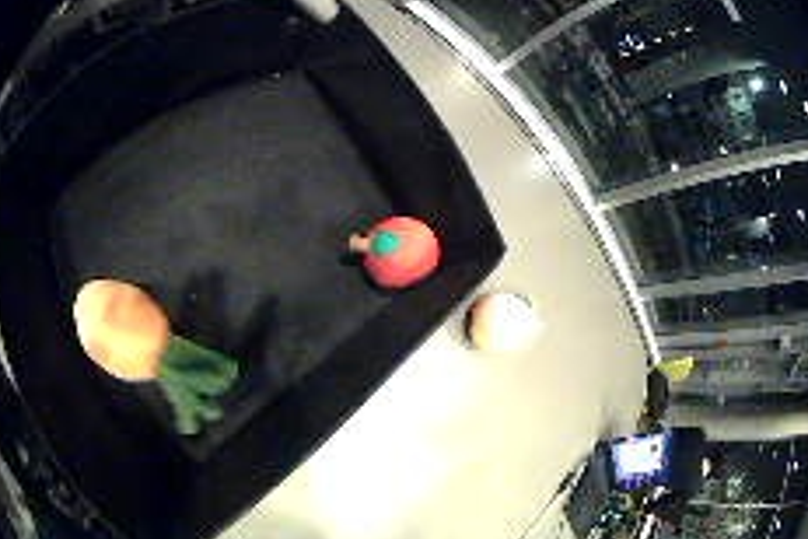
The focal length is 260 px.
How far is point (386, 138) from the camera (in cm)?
26.5
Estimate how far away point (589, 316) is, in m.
0.668
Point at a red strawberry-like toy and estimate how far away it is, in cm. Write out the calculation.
Pixel: (400, 250)
Opposite edges: (381, 221), (415, 282)
Apparent size = sqrt((415 - 381)^2 + (282 - 221)^2) = 70 px
Physical size: about 7.4 cm
Distance = focal length * physical size / apparent size = 260 * 7.4 / 70 = 27.5 cm
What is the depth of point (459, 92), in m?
0.450
